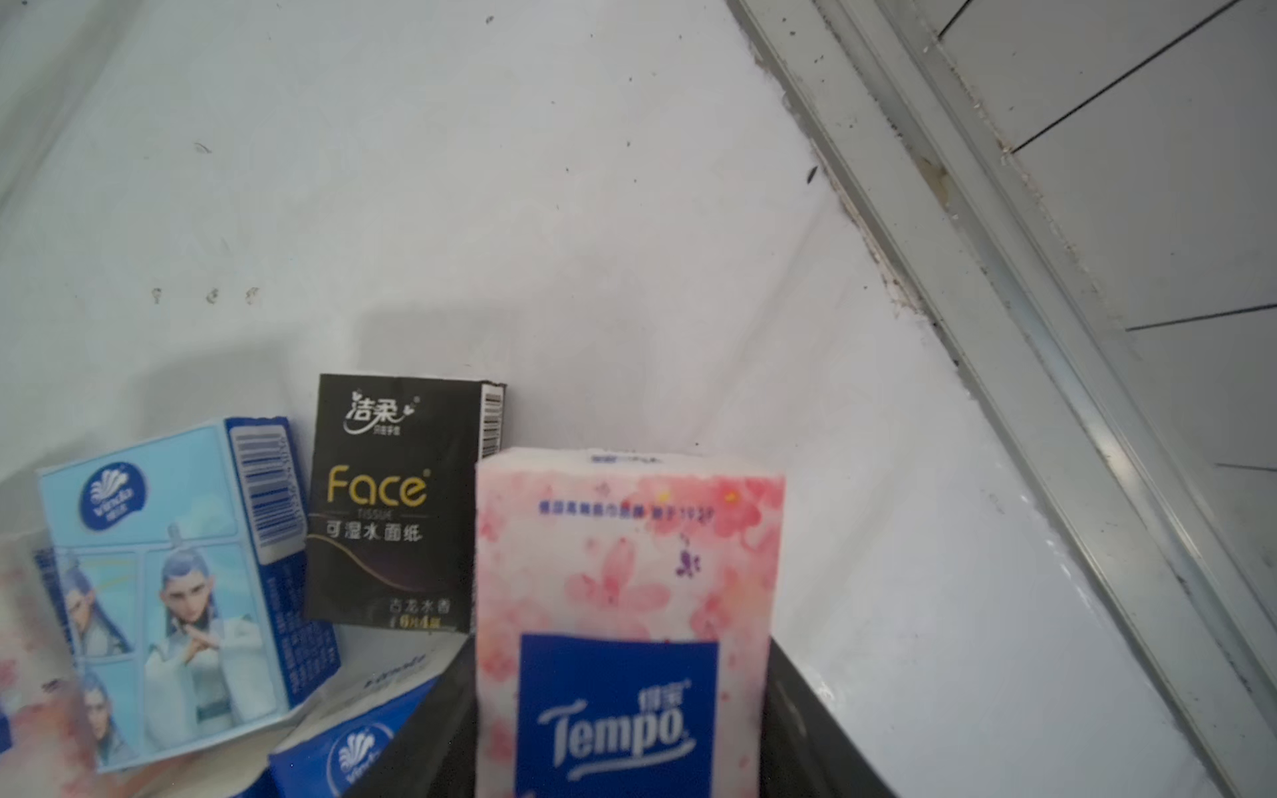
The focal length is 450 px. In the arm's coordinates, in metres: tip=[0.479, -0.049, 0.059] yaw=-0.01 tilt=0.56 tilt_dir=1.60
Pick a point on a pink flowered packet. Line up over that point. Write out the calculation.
Pink flowered packet: pixel (622, 553)
Where the gripper would land: (625, 654)
Error right in the picture: about 0.001 m
Error up in the picture: about 0.026 m
Picture right, in the arm's axes = (cos(yaw), sin(yaw)) = (cos(-0.01), sin(-0.01)) = (1.000, -0.010)
Picture up, in the arm's axes = (-sin(yaw), cos(yaw)) = (0.010, 1.000)
Move = error right * picture right + error up * picture up = 0.001 * (1.000, -0.010) + 0.026 * (0.010, 1.000) = (0.001, 0.026) m
New position = tip + move = (0.479, -0.049) + (0.001, 0.026) = (0.480, -0.023) m
Distance to move = sqrt(0.001^2 + 0.026^2) = 0.026 m
Lined up before moving (within 0.02 m)? 0.026 >= 0.02, so no
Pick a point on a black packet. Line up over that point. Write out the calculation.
Black packet: pixel (396, 497)
Where the gripper would land: (625, 654)
Error right in the picture: about -0.059 m
Error up in the picture: about 0.028 m
Picture right, in the arm's axes = (cos(yaw), sin(yaw)) = (cos(-0.01), sin(-0.01)) = (1.000, -0.010)
Picture up, in the arm's axes = (-sin(yaw), cos(yaw)) = (0.010, 1.000)
Move = error right * picture right + error up * picture up = -0.059 * (1.000, -0.010) + 0.028 * (0.010, 1.000) = (-0.059, 0.029) m
New position = tip + move = (0.479, -0.049) + (-0.059, 0.029) = (0.420, -0.020) m
Distance to move = sqrt((-0.059)^2 + 0.029^2) = 0.066 m
Lined up before moving (within 0.02 m)? 0.066 >= 0.02, so no
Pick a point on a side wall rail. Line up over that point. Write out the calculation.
Side wall rail: pixel (1001, 332)
Where the gripper would land: (625, 654)
Error right in the picture: about 0.119 m
Error up in the picture: about 0.075 m
Picture right, in the arm's axes = (cos(yaw), sin(yaw)) = (cos(-0.01), sin(-0.01)) = (1.000, -0.010)
Picture up, in the arm's axes = (-sin(yaw), cos(yaw)) = (0.010, 1.000)
Move = error right * picture right + error up * picture up = 0.119 * (1.000, -0.010) + 0.075 * (0.010, 1.000) = (0.120, 0.074) m
New position = tip + move = (0.479, -0.049) + (0.120, 0.074) = (0.599, 0.025) m
Distance to move = sqrt(0.120^2 + 0.074^2) = 0.141 m
Lined up before moving (within 0.02 m)? 0.141 >= 0.02, so no
